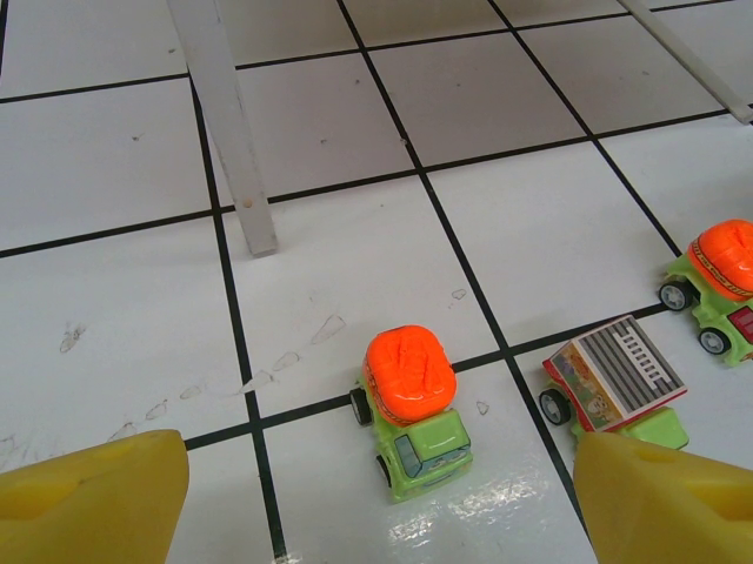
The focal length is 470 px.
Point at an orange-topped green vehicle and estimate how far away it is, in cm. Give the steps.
Position in the image: (712, 275)
Edges: (705, 230), (705, 350)
Size in pixels = 350 - 230 = 120 px
True size ≈ 4.9 cm
Distance = focal length * true size / size in pixels = 470 * 4.9 / 120 = 19.2 cm
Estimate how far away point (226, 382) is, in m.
0.173
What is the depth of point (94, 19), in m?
0.278
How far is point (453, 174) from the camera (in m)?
0.231
